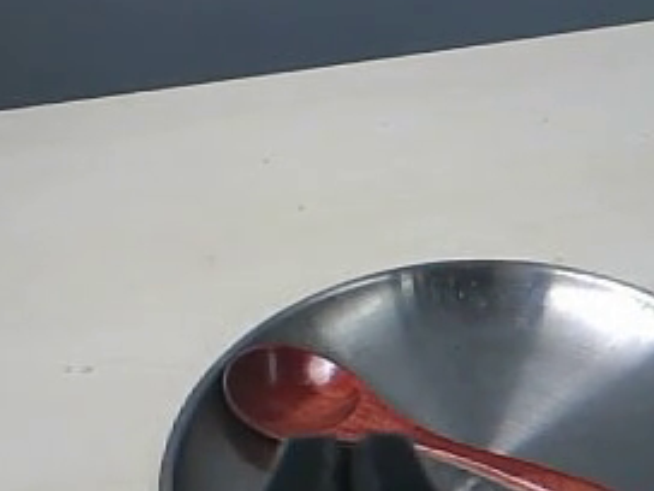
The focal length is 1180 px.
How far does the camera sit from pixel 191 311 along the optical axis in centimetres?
48.0

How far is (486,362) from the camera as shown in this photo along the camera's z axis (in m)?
0.421

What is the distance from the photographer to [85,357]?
0.461 metres

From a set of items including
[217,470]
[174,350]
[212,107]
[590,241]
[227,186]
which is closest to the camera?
[217,470]

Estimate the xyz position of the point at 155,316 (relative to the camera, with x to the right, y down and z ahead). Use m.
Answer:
(-0.070, 0.029, 0.480)

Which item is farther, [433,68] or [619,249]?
[433,68]

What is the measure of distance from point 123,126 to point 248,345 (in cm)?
25.4

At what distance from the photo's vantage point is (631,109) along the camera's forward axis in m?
0.595

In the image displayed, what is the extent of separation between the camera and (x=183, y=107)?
0.657 meters

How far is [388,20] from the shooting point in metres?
0.897

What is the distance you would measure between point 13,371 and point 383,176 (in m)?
0.197

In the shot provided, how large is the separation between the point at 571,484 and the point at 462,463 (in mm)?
34

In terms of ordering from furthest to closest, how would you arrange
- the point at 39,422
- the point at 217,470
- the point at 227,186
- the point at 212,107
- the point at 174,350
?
the point at 212,107, the point at 227,186, the point at 174,350, the point at 39,422, the point at 217,470

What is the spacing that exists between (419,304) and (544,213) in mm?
102

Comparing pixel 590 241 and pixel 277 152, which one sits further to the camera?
pixel 277 152

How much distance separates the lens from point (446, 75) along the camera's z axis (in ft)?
2.146

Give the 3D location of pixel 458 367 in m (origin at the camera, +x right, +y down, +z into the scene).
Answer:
(0.047, 0.043, 0.421)

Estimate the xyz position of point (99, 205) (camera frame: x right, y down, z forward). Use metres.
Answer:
(-0.109, -0.019, 0.567)

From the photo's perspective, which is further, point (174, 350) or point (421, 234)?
point (421, 234)

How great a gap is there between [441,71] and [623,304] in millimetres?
268

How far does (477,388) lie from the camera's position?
41.1 cm

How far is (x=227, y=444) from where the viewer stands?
393 mm

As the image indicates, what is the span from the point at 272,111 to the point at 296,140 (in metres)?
0.040
